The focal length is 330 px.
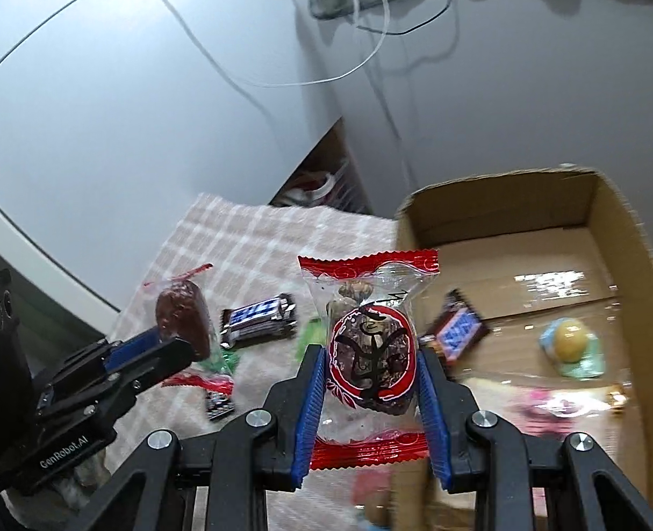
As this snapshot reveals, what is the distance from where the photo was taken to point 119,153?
37.3cm

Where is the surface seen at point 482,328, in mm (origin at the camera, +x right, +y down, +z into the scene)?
(104, 43, 203)

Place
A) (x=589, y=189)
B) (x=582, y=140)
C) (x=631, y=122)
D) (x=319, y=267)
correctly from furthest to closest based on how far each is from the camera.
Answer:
1. (x=582, y=140)
2. (x=631, y=122)
3. (x=589, y=189)
4. (x=319, y=267)

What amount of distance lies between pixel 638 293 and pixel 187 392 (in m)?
0.385

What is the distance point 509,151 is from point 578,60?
250 millimetres

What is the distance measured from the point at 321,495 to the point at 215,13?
636mm

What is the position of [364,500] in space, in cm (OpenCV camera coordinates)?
(2.0, 15.5, 17.7)

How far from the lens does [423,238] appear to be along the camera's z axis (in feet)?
0.864

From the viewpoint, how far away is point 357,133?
75.8cm

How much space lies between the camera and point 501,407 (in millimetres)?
151

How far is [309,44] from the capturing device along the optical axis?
58.5 centimetres

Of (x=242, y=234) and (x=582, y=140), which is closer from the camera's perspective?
(x=242, y=234)

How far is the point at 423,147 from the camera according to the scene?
683mm

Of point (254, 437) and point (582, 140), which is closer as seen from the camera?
point (254, 437)

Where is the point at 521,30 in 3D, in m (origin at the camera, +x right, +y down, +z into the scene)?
(0.290, -0.376, 0.353)

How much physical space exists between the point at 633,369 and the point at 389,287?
194 mm

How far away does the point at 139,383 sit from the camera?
0.501 ft

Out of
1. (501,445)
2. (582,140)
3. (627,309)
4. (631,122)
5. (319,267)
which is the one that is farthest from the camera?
(582,140)

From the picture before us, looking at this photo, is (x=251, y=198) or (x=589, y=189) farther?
(x=251, y=198)

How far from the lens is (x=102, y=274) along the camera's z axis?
393 mm

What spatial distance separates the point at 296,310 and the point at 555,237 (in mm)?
235

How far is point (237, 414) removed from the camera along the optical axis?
0.255 meters

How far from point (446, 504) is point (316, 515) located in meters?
0.102
